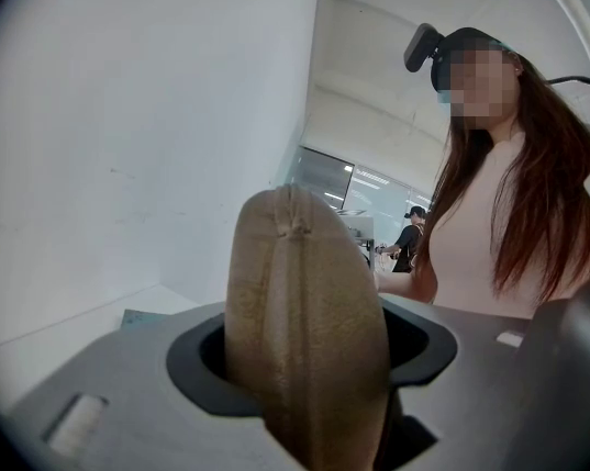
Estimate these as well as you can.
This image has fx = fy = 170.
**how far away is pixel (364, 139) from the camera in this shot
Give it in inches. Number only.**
98.6

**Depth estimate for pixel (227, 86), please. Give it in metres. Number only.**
0.452

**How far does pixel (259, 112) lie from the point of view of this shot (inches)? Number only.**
32.3

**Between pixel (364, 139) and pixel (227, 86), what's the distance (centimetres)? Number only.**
279.5

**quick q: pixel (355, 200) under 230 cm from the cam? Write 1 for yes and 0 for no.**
0

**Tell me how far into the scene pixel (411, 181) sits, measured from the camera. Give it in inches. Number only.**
111.2

